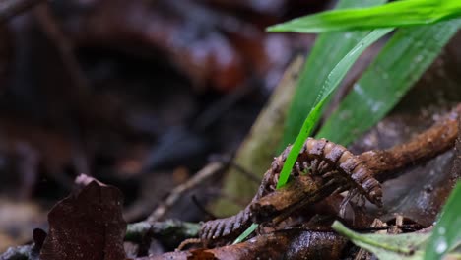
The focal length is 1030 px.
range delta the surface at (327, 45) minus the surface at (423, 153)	4.6 centimetres.
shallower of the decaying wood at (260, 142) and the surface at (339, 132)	The surface at (339, 132).
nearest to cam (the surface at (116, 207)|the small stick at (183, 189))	The surface at (116, 207).
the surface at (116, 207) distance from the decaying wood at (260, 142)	17.2 centimetres.
